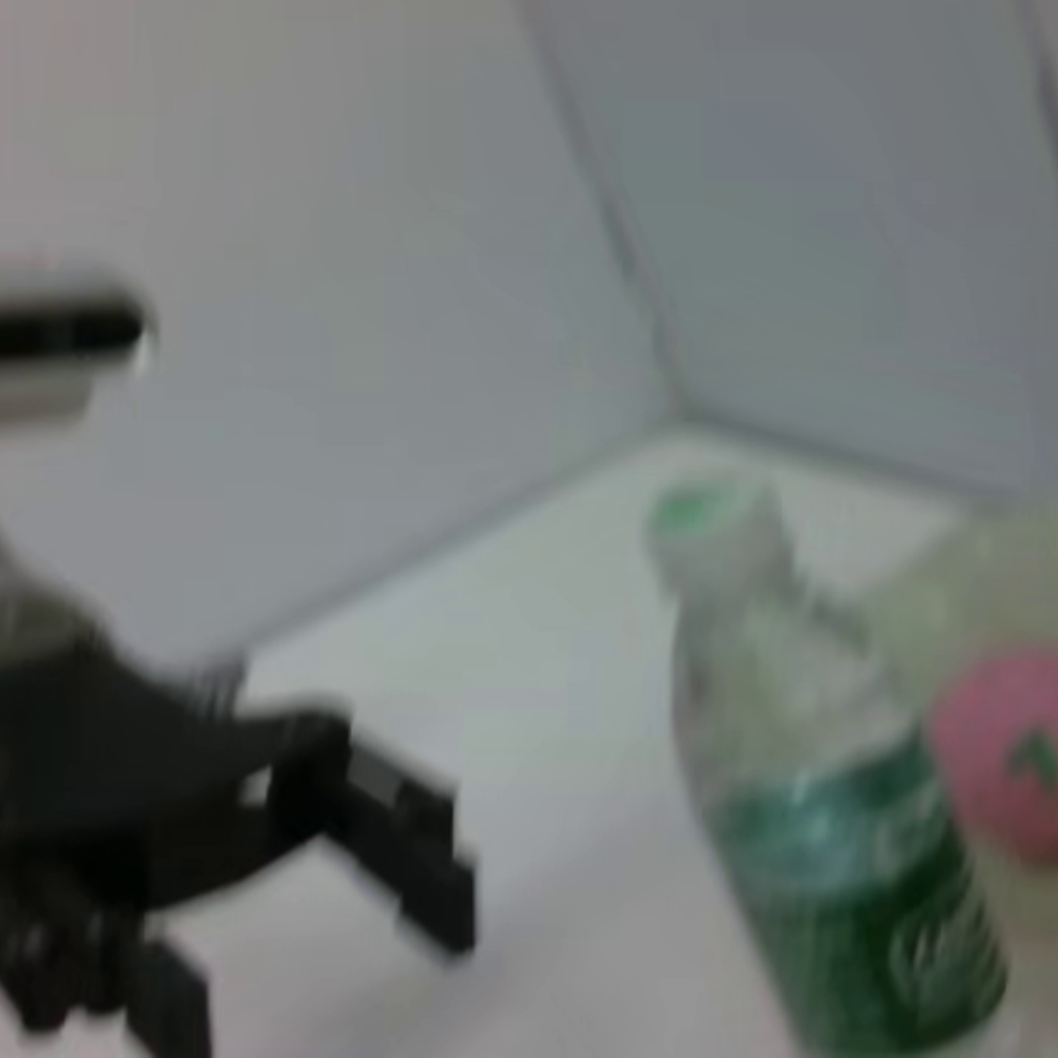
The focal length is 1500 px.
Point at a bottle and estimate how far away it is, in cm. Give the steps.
Location: (800, 740)
Endpoints: (704, 824), (921, 744)
Apparent span = sqrt((921 - 704)**2 + (824 - 744)**2) = 231 px
Physical span ~ 5.5 cm
Depth = focal length * physical span / apparent span = 1500 * 5.5 / 231 = 35.7 cm
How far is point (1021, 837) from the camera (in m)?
0.435
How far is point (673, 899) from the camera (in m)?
0.509
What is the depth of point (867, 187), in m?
0.645
